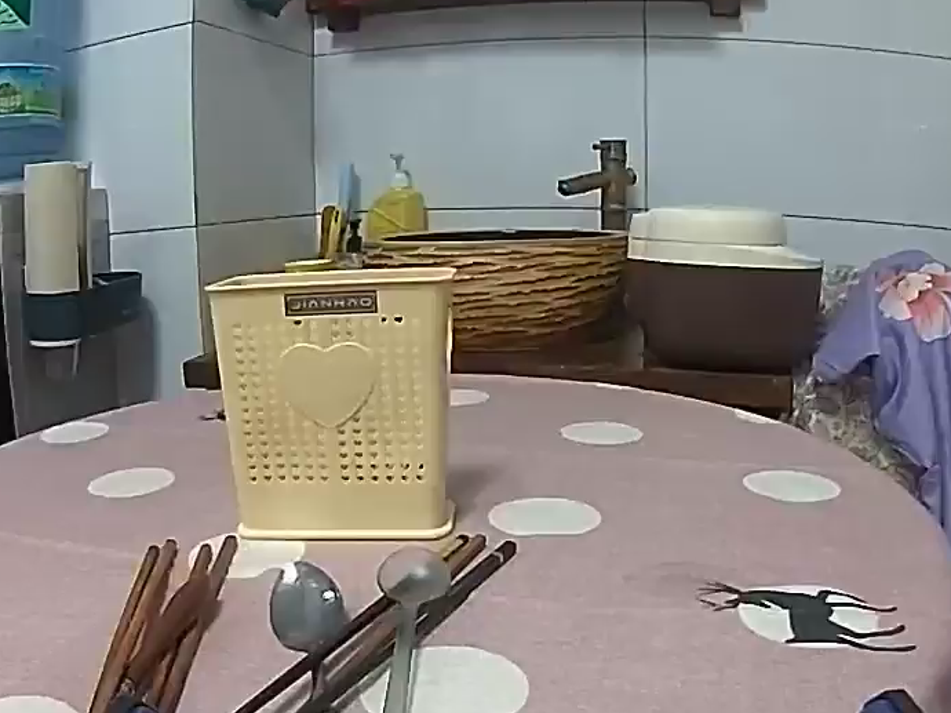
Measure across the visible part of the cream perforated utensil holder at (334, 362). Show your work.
Actual size ~ 13.1 cm
Edges: (225, 403), (447, 403)
Size in the image = 447 - 225 = 222 px
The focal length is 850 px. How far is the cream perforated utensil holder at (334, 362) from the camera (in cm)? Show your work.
Depth = focal length * actual size / size in the image = 850 * 13.1 / 222 = 50.2 cm
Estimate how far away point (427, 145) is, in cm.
140.3
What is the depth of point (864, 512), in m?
0.536
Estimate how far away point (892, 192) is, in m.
1.269
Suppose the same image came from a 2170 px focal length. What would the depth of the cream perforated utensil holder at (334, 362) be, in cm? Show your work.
Depth = focal length * actual size / size in the image = 2170 * 13.1 / 222 = 128.0 cm
